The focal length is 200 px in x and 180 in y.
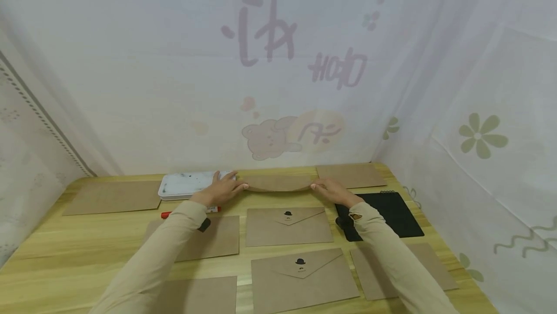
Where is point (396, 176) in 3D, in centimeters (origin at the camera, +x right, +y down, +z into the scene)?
(39.0, 7.3, 70.2)

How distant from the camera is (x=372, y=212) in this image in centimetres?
45.3

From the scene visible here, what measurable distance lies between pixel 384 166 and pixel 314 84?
0.444 metres

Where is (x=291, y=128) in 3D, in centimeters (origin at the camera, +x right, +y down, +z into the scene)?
(2.2, -9.2, 58.9)

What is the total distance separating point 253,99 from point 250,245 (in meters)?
0.388

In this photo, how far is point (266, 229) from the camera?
0.525m

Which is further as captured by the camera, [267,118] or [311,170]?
[311,170]

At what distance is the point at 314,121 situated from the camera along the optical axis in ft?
1.911

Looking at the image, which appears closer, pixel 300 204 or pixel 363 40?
pixel 363 40

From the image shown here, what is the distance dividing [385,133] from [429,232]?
33.7 centimetres

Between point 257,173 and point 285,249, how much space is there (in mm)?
281

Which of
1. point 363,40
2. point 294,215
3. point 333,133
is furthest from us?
point 333,133

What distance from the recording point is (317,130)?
24.02 inches

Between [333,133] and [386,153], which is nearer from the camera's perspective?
[333,133]

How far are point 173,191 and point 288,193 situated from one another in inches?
12.60

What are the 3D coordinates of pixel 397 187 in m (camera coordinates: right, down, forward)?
(0.372, 0.111, 0.665)

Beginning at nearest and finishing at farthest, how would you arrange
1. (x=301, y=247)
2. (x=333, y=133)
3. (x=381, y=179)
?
(x=301, y=247) < (x=333, y=133) < (x=381, y=179)

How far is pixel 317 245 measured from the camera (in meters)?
0.502

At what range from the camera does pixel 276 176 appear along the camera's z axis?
65.7cm

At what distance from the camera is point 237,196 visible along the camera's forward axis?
0.582 metres

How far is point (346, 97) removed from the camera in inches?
21.24

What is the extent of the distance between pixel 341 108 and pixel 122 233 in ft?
2.106

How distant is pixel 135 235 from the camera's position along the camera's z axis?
1.523 feet
